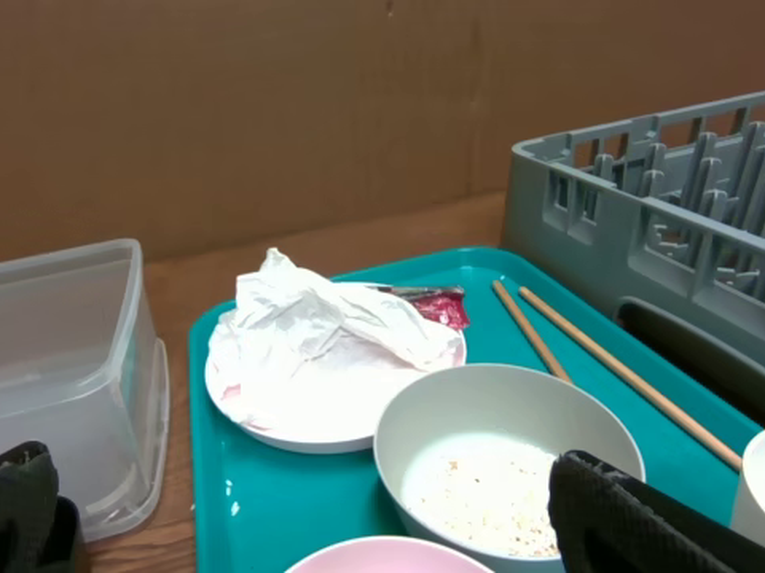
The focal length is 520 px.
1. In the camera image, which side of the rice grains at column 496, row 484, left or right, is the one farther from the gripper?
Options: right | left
right
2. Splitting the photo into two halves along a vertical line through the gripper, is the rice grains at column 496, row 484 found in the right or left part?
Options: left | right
right
